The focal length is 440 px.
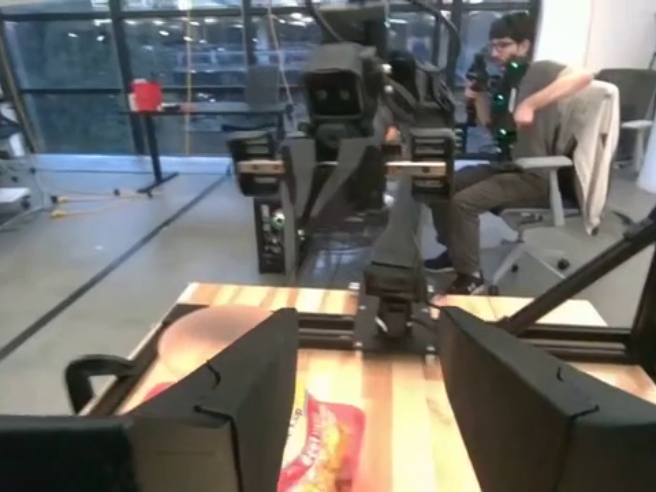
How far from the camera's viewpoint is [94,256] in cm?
306.9

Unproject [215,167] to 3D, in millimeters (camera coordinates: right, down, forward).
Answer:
(-1232, -859, 4871)

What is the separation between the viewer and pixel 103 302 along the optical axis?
2508mm

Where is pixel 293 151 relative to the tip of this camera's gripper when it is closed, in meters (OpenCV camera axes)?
(-0.038, -0.093, 0.230)

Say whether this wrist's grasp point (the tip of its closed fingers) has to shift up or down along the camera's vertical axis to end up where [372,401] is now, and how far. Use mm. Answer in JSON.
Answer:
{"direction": "down", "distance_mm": 186}

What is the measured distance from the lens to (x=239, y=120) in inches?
181.79

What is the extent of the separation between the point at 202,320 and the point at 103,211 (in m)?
3.728

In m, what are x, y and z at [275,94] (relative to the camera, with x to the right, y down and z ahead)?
(-0.505, -1.455, 4.285)

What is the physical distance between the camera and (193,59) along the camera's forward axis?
448.8 cm

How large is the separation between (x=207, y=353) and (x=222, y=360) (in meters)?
0.601

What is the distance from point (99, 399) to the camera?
0.574m

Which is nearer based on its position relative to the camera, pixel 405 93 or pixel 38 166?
pixel 405 93

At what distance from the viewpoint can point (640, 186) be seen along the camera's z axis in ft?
12.098

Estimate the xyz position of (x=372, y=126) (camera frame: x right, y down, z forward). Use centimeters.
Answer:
(3.5, -9.3, 34.7)

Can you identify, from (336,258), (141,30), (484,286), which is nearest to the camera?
(484,286)

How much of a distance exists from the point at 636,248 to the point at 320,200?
0.489 meters

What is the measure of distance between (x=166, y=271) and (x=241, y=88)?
246.7cm

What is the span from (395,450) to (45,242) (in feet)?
11.708

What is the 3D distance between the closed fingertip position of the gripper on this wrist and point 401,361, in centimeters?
57.9

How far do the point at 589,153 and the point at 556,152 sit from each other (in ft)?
0.610

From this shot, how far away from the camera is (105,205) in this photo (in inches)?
160.01

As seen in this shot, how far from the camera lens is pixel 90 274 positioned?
2.829m

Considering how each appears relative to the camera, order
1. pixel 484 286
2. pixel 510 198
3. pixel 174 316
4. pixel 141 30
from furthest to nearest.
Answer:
pixel 141 30 → pixel 484 286 → pixel 510 198 → pixel 174 316

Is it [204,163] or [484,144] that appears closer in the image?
[484,144]

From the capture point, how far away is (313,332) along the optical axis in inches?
27.94

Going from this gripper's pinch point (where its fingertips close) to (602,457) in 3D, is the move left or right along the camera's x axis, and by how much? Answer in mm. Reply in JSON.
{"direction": "right", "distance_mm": 21}

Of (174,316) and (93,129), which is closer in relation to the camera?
(174,316)
